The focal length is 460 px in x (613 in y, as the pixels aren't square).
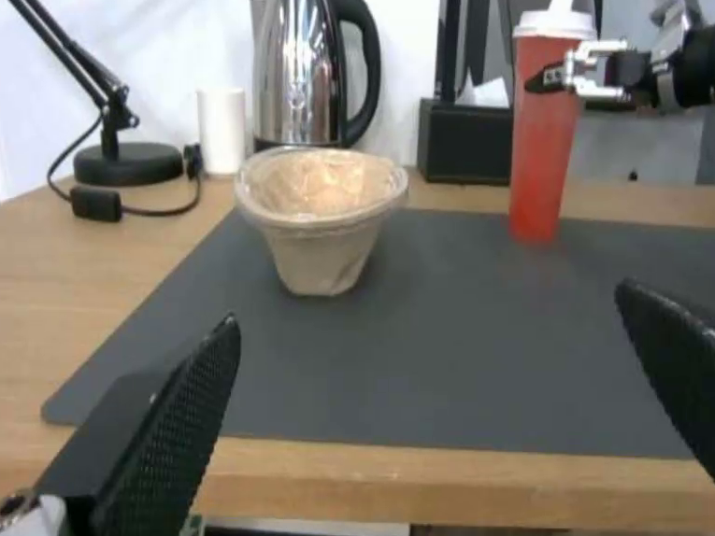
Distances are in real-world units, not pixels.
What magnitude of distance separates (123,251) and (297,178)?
0.557 feet

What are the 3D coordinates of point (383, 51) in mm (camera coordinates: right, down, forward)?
(47, -289, 810)

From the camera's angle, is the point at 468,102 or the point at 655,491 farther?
the point at 468,102

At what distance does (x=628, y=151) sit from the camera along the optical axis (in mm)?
2692

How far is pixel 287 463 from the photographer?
203mm

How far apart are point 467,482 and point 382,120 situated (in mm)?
702

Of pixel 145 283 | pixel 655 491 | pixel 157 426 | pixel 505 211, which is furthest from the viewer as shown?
pixel 505 211

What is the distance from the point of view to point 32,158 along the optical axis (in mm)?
914

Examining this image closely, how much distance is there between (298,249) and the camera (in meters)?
0.33

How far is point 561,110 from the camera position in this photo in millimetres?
462

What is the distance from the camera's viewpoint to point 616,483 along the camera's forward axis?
0.633ft

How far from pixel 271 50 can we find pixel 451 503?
2.016ft

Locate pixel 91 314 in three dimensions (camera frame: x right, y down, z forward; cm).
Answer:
(-18.7, 2.4, 33.0)

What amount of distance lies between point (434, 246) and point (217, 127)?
372 millimetres

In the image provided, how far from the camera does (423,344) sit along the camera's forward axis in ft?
0.98

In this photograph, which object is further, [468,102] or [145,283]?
[468,102]

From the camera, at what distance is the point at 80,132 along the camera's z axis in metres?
0.89

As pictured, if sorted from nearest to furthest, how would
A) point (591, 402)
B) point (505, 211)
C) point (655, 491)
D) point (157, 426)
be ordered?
point (157, 426) → point (655, 491) → point (591, 402) → point (505, 211)

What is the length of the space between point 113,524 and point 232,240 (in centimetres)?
40.8

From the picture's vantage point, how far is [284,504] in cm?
19.5

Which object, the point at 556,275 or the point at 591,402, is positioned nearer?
the point at 591,402

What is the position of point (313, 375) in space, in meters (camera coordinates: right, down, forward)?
(-0.025, 0.046, 0.263)

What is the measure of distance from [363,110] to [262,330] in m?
0.52
